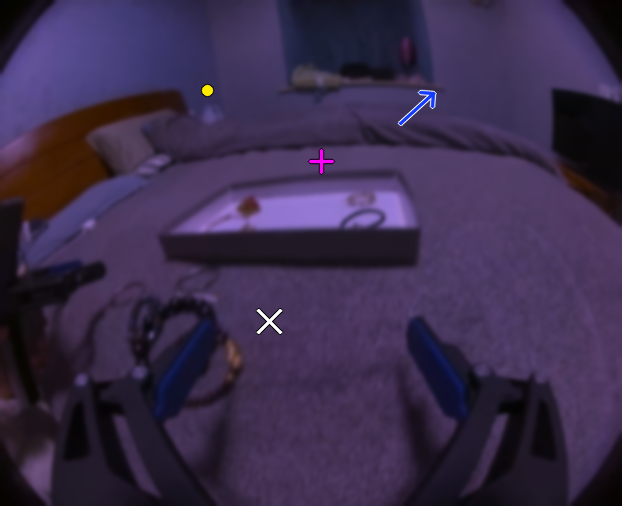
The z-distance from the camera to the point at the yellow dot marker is 1827 millimetres.
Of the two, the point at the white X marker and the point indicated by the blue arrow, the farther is the point indicated by the blue arrow.
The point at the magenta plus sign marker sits 587 millimetres from the camera.
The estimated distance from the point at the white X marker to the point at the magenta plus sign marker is 517 millimetres.
